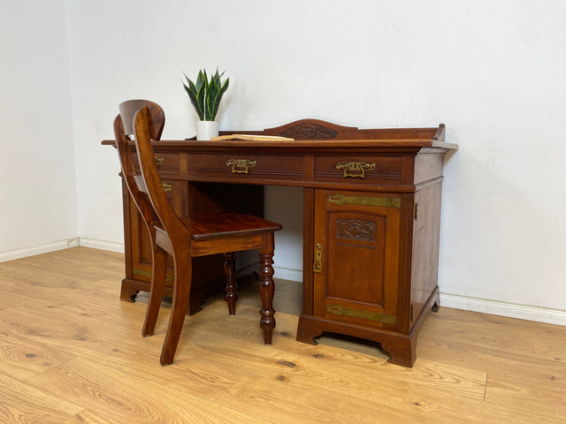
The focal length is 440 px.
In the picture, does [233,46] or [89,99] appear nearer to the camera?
[233,46]

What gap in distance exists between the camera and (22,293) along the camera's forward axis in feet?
7.39

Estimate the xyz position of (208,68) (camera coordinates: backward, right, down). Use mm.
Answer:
(-2582, -438, -843)

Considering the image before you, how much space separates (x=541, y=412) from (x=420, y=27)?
1607 mm

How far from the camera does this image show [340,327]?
5.39 feet

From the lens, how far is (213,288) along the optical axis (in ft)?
7.02

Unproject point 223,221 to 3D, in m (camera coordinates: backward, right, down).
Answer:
(-1.74, -0.24, 0.04)

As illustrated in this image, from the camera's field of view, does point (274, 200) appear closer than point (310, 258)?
No

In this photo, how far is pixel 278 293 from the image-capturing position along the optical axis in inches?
90.4

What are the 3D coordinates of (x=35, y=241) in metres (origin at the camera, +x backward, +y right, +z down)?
(-3.05, -1.72, 0.21)

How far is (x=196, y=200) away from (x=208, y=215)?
0.17 m

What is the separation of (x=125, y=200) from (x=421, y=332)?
1.47m

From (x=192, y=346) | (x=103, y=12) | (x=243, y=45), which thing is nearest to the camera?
(x=192, y=346)

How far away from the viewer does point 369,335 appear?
159 cm

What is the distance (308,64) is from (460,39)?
0.73 metres

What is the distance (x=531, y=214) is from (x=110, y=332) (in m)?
1.84

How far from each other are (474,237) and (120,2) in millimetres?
2595

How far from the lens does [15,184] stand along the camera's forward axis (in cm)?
291

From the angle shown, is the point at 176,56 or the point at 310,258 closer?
the point at 310,258

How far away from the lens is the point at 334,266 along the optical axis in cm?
163

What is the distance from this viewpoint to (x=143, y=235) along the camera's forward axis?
2.11 metres

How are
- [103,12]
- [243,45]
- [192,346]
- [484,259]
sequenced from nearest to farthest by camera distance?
[192,346] < [484,259] < [243,45] < [103,12]

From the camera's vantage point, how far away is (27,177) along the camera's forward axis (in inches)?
117
